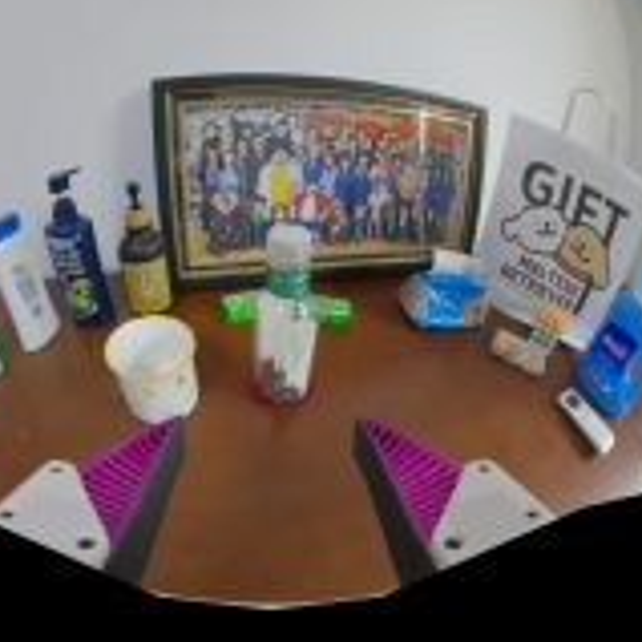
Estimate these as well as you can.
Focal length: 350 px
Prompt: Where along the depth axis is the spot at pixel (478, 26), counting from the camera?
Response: 47.0 cm.

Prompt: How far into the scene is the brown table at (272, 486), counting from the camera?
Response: 32.5 cm.

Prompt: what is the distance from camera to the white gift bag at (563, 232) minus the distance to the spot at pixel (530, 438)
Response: 8.6 cm.

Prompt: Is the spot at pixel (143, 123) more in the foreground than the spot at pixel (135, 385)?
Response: Nope.

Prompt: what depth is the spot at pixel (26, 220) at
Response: 44.7 cm.

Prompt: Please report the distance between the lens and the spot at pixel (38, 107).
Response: 34.4 cm.

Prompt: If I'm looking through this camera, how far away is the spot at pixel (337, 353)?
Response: 48.9 cm.

